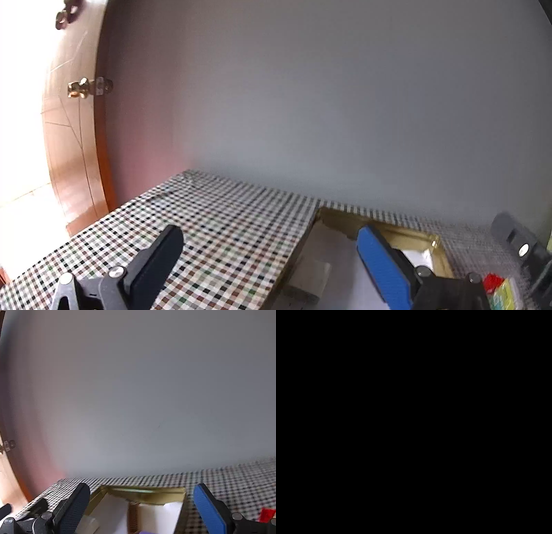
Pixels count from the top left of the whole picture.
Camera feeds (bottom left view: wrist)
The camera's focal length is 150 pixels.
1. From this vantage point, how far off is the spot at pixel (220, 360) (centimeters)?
33.9 cm
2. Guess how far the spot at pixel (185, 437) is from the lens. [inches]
16.1 in
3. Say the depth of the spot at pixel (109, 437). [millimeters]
487 mm
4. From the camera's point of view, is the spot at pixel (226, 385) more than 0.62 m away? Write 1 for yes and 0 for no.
0
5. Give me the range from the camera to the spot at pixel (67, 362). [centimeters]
47.5 cm
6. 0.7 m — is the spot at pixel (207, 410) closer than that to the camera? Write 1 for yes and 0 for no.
1
